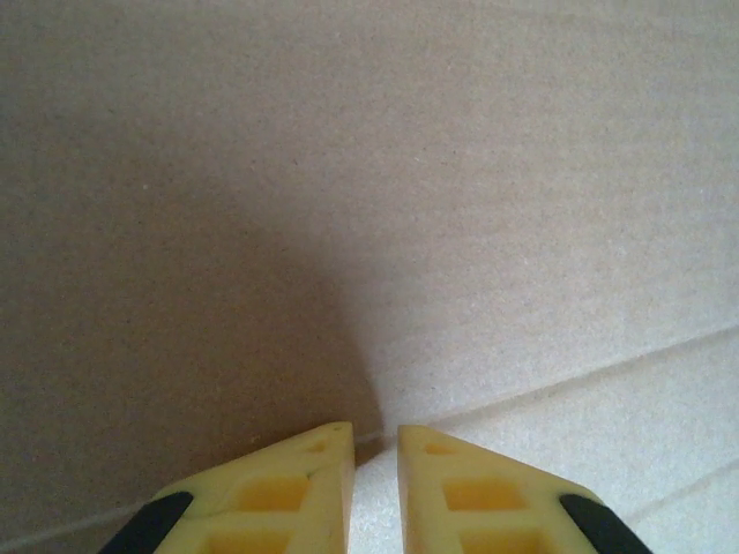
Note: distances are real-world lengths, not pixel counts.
the spot at pixel (570,247) → the spot at pixel (76,139) length = 0.109 m
the spot at pixel (377,334) to the spot at pixel (187,233) dist = 0.042 m
more distant of the spot at pixel (570,247) / the spot at pixel (377,334) = the spot at pixel (570,247)
